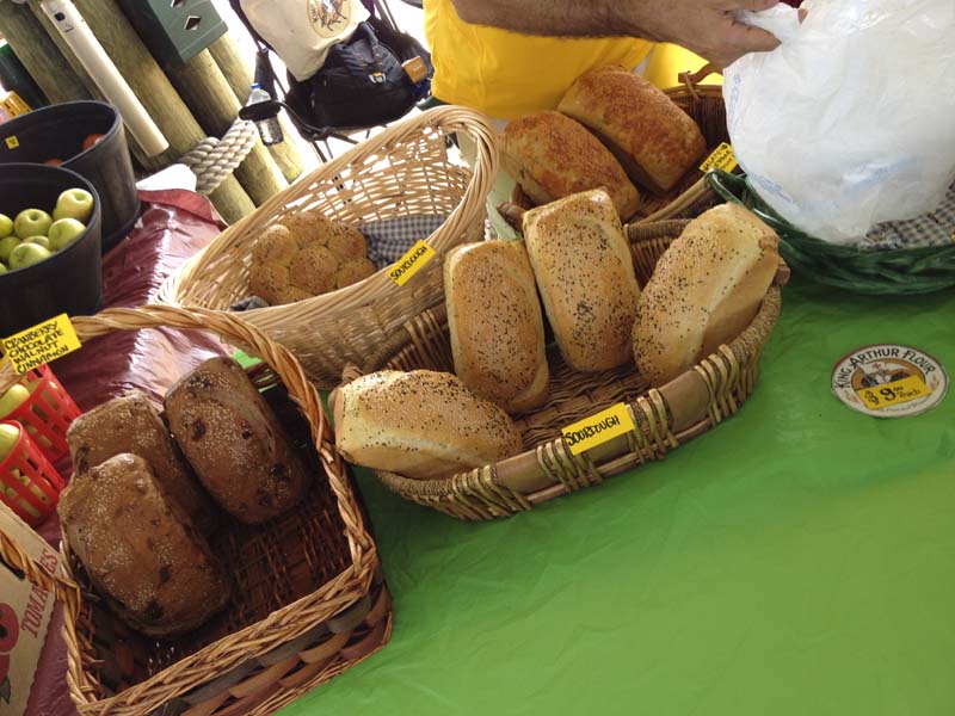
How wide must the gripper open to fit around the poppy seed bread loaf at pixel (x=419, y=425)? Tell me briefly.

Around 11.0 cm, I'd say.

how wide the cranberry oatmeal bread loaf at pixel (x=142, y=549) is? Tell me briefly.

Around 11.5 cm across.

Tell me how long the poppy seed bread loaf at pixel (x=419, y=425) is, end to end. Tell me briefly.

Roughly 19.2 cm at its longest.

